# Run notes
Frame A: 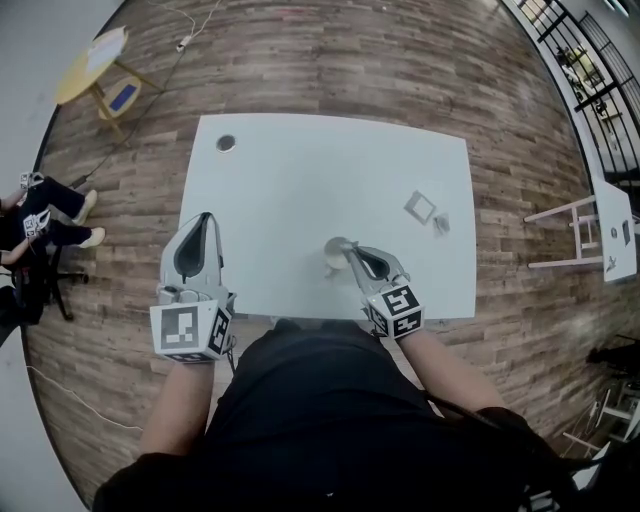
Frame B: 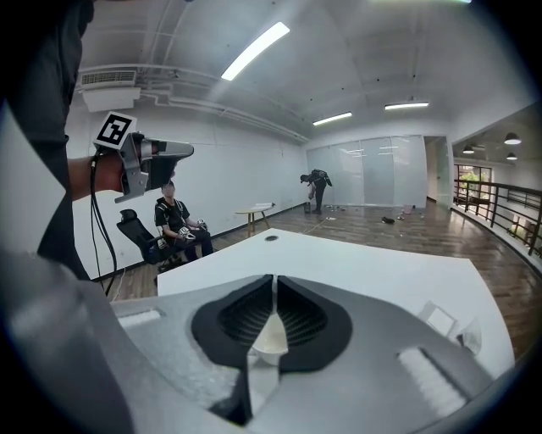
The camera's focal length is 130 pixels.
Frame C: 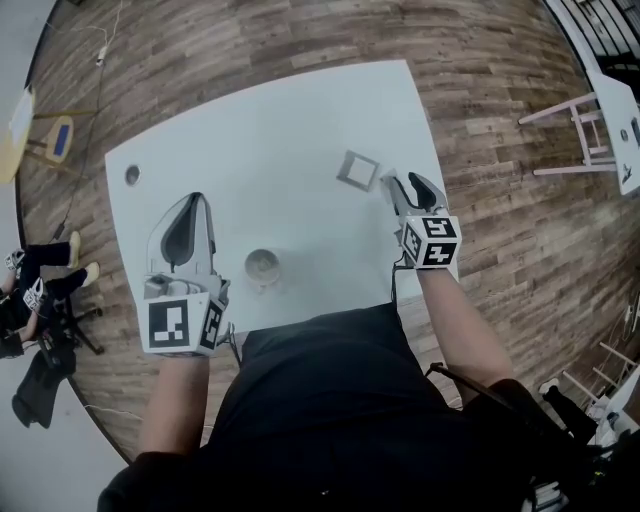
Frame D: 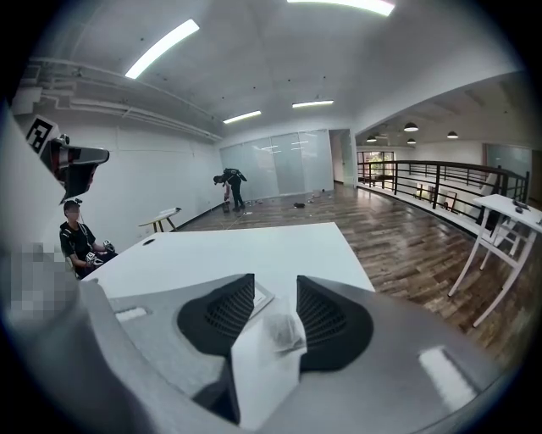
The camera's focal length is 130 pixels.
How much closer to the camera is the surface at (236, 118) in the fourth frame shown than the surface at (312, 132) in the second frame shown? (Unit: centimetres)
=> 122 cm
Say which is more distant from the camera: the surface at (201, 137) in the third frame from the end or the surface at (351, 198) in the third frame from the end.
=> the surface at (351, 198) in the third frame from the end
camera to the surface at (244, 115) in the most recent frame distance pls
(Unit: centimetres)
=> ~291 cm
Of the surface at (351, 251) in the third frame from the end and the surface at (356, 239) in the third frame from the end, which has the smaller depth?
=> the surface at (351, 251) in the third frame from the end
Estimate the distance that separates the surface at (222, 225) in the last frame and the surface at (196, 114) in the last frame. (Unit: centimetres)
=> ~341 cm
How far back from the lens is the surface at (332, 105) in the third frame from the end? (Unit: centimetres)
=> ~297 cm
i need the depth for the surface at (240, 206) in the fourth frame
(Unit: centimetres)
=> ~398 cm
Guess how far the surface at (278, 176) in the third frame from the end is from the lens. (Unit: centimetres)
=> ~379 cm
